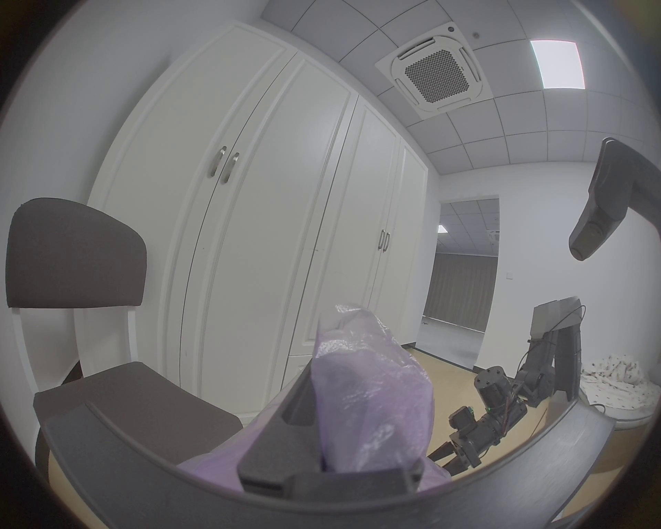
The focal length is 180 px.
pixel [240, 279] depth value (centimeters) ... 54
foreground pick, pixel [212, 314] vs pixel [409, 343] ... pixel [212, 314]
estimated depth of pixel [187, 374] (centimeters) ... 44
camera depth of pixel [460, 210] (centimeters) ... 340
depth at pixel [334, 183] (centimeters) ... 71
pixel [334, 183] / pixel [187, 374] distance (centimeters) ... 91
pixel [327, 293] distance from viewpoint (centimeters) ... 75
